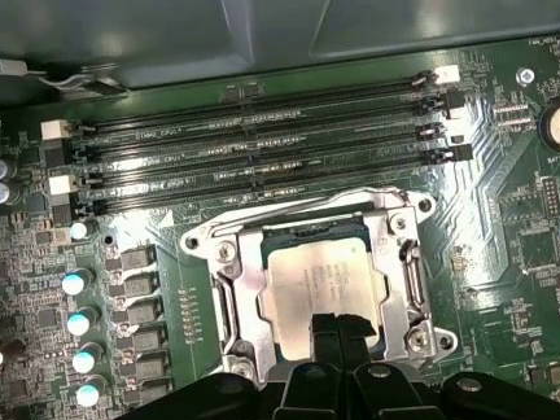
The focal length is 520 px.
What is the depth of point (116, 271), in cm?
19.8
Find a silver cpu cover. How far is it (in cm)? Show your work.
Pixel: (367, 274)
Edges: (216, 304), (423, 270)
Apparent span = √((423 − 216)² + (304 − 270)²) = 210 px
Actual span ≈ 8.2 cm
Distance from the camera = focal length × actual span / apparent span = 520 × 8.2 / 210 = 20.3 cm
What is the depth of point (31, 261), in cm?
19.7
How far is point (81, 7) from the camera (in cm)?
12.2
